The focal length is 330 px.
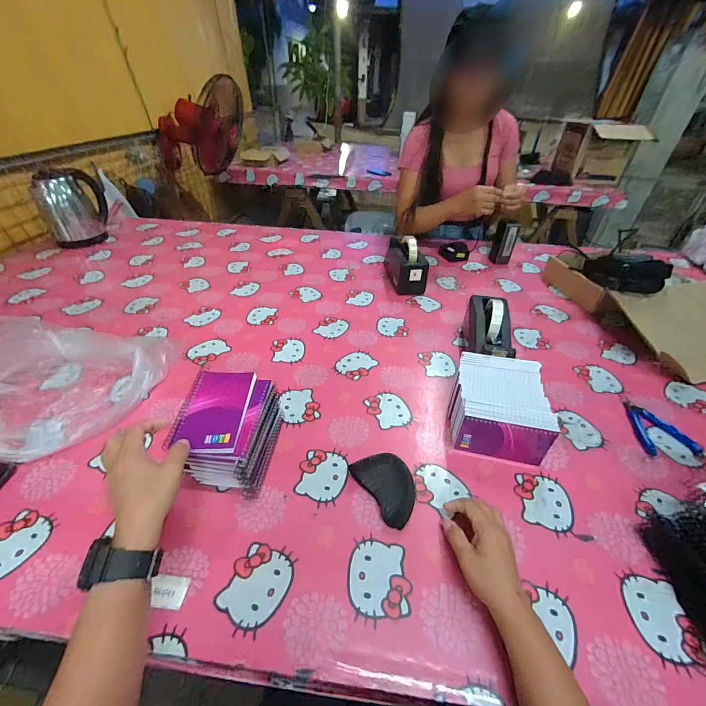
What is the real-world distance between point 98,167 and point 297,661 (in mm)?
1768

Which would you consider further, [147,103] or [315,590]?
[147,103]

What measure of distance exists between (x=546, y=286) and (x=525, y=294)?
8.8 cm

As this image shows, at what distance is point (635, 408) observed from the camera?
0.594 meters

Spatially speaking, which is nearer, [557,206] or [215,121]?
[215,121]

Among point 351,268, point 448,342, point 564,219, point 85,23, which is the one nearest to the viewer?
point 448,342

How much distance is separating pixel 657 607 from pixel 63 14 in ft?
7.438

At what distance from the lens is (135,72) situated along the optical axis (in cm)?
151.3

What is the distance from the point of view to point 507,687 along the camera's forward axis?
32.3cm

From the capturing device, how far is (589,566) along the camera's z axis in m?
0.402

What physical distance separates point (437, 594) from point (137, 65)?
7.415 feet

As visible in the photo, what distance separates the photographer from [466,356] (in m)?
0.578

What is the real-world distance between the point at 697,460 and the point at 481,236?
869 millimetres

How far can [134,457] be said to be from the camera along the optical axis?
336 mm

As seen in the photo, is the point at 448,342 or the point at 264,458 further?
the point at 448,342

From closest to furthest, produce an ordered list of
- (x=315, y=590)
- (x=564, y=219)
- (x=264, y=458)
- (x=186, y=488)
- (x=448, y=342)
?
(x=315, y=590)
(x=186, y=488)
(x=264, y=458)
(x=448, y=342)
(x=564, y=219)

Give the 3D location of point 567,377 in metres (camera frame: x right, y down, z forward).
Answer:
(0.432, 0.048, 0.657)

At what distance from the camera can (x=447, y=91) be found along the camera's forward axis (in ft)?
3.241

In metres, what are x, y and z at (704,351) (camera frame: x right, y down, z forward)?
(0.770, -0.004, 0.717)

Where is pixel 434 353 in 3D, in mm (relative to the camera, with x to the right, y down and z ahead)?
(175, 2, 706)

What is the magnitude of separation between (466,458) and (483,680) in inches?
9.84

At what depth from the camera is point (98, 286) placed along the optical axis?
917 mm

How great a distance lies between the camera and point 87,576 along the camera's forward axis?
0.917 feet
